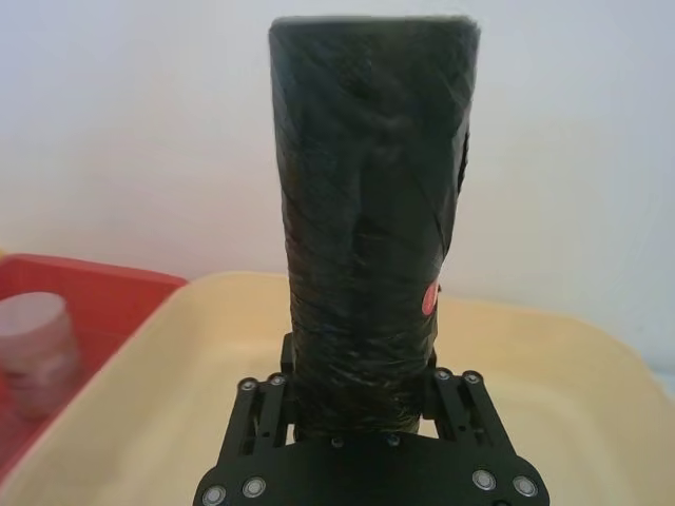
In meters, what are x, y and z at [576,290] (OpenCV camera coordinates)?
(0.225, 0.036, 0.391)

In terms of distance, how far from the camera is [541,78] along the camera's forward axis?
0.296 metres

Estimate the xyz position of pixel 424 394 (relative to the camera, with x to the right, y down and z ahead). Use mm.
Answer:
(31, 51, 149)

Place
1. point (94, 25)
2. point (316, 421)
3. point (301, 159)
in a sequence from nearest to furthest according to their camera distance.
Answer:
point (301, 159) < point (316, 421) < point (94, 25)

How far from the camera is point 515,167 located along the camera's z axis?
0.333 m

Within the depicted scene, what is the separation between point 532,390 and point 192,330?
0.315 m

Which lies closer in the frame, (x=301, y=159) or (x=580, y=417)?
(x=301, y=159)

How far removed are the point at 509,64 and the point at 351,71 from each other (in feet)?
0.879

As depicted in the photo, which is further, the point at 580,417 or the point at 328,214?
the point at 580,417

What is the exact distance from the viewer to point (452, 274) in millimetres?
403

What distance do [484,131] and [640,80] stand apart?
0.106 m

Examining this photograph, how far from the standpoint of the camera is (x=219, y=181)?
1.350ft

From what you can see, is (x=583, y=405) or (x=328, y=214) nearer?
(x=328, y=214)

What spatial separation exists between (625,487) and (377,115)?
355mm

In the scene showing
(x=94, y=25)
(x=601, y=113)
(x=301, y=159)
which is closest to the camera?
(x=301, y=159)

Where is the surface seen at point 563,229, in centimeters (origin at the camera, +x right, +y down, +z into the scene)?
(19.4, -2.1, 35.7)

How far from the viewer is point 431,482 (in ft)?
0.326

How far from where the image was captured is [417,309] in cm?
12.4

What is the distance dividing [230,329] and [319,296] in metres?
0.295

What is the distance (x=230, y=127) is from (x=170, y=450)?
0.900ft

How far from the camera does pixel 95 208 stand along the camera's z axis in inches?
17.81

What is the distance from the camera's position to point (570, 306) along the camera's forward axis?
0.403 meters

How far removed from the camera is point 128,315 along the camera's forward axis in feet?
1.310
